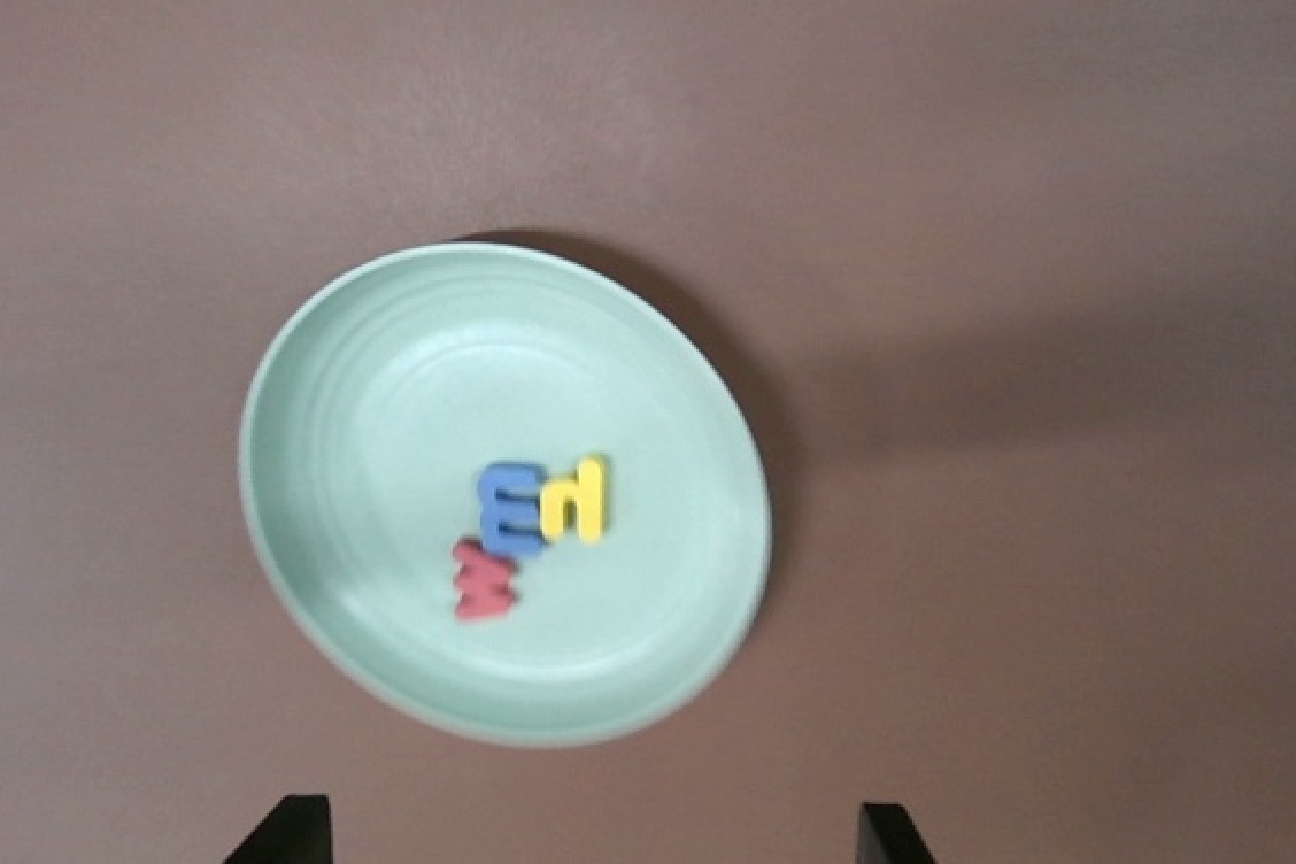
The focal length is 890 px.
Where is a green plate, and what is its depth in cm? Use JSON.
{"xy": [444, 361], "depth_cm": 32.7}
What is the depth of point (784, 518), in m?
0.336
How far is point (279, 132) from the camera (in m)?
0.307
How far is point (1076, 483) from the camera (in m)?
0.312
